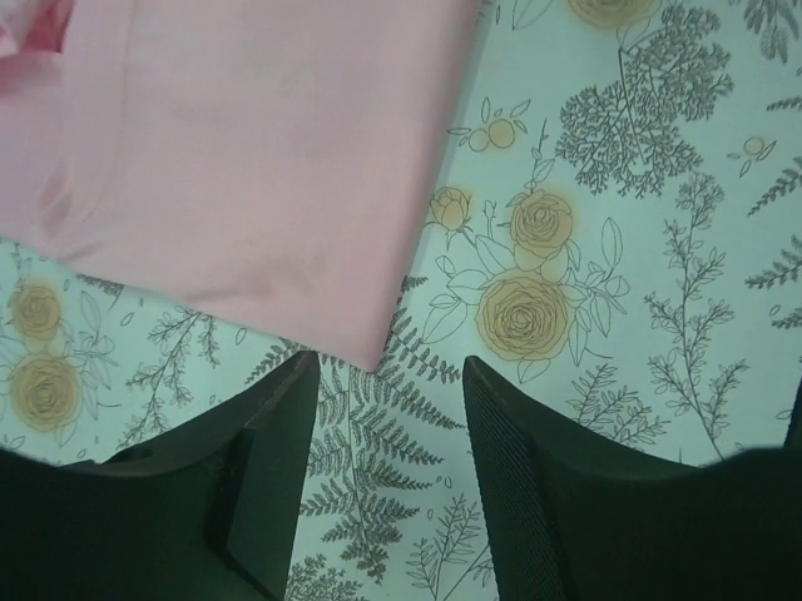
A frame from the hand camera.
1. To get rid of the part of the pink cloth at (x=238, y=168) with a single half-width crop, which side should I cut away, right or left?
Left
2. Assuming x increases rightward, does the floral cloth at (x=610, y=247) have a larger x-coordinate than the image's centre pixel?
Yes
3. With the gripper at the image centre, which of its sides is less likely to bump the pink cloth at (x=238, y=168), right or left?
Right
